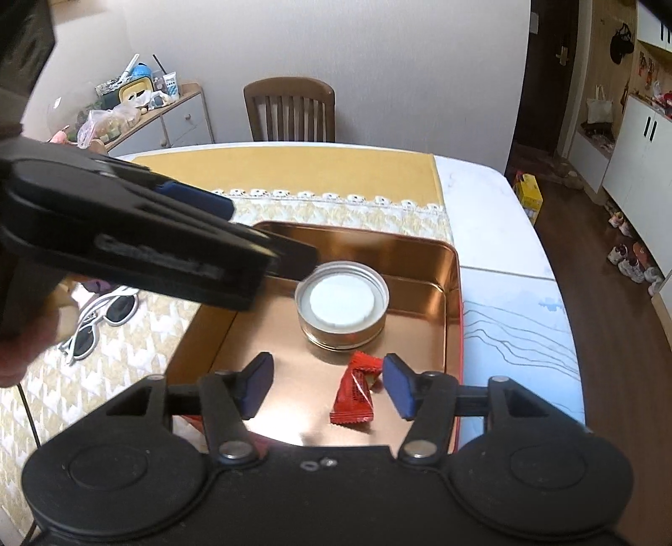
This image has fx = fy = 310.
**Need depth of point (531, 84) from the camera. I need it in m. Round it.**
approx. 1.81 metres

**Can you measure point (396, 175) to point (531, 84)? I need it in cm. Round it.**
approx. 261 centimetres

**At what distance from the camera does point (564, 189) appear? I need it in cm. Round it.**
approx. 184 centimetres

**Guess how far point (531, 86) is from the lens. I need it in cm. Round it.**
approx. 182 centimetres

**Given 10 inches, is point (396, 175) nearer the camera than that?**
no

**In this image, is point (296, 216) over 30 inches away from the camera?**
no

